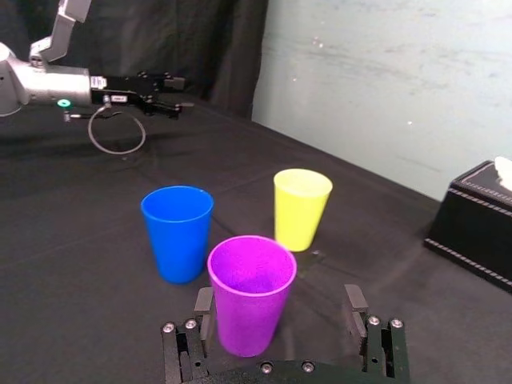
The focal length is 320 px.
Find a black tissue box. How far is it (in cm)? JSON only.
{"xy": [470, 234], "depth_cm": 35.4}
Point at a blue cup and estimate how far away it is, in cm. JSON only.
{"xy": [177, 212], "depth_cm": 32.5}
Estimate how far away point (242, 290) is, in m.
0.275
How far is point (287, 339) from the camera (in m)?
0.267
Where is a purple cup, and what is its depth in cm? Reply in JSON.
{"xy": [251, 270], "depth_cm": 26.6}
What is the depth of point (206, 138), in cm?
66.5
